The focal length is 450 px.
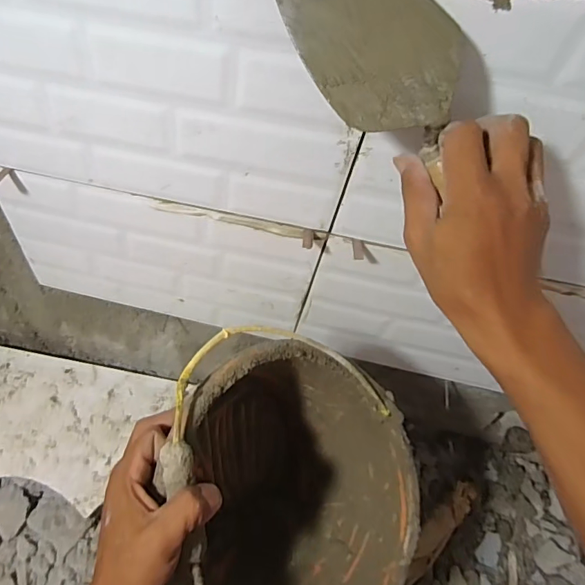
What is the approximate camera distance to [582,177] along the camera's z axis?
15.42 inches

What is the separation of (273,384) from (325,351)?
0.200 meters

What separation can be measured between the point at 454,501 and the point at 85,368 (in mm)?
692

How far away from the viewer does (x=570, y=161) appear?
1.243ft

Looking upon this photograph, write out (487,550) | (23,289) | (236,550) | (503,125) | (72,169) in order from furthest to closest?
(487,550) > (23,289) > (236,550) > (72,169) > (503,125)

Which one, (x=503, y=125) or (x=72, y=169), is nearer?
(x=503, y=125)

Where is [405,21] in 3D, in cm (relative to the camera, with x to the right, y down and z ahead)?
(7.0, -17.3, 27.9)

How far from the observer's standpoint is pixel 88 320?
76.6 cm

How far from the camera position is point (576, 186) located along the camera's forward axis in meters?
0.399

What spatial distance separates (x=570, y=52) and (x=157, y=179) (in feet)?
1.184

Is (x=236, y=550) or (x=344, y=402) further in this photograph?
(x=236, y=550)

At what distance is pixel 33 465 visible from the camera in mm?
758

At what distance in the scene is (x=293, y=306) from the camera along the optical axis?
604 mm

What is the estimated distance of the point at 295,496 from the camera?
0.622 m

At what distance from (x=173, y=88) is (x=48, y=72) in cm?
11.4

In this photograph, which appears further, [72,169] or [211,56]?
[72,169]

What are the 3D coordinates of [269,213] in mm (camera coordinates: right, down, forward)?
(-27, -85, 470)

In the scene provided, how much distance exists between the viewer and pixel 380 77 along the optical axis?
280 mm

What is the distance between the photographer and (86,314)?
750 millimetres

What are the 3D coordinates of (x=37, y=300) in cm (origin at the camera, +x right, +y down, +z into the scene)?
(-44.8, 1.2, 73.7)

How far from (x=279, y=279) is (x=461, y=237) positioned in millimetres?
301

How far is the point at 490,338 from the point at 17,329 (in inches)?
34.75

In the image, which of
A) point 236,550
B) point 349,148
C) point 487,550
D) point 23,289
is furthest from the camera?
point 487,550
